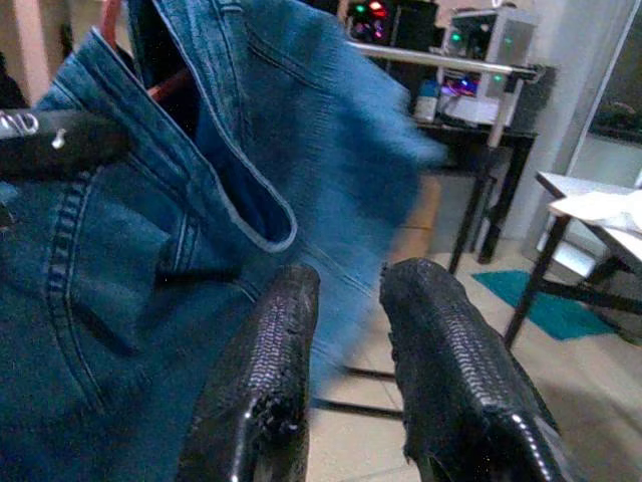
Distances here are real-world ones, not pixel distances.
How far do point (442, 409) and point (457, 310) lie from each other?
0.017 meters

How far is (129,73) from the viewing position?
0.187 metres

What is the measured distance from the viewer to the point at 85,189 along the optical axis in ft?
0.622

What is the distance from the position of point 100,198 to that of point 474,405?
190 millimetres

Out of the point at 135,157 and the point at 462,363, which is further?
the point at 135,157

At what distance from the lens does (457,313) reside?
7.0cm

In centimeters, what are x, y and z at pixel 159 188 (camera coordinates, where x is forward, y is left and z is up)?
(20.1, 8.0, 2.3)

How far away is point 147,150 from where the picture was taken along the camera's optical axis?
0.196 meters

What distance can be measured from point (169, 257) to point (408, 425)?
0.526ft

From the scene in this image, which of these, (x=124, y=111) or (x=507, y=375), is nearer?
(x=507, y=375)

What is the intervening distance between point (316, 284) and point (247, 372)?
2.7 centimetres

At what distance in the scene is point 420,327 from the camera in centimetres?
7.6

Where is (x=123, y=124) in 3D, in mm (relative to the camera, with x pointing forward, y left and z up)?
(191, 93, 52)

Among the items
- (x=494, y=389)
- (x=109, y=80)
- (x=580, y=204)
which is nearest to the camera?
(x=494, y=389)

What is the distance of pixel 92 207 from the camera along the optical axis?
191 millimetres

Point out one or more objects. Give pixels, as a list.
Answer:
- red hanger (172,85)

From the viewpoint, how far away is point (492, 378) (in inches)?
2.30

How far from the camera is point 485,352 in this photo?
6.2 cm
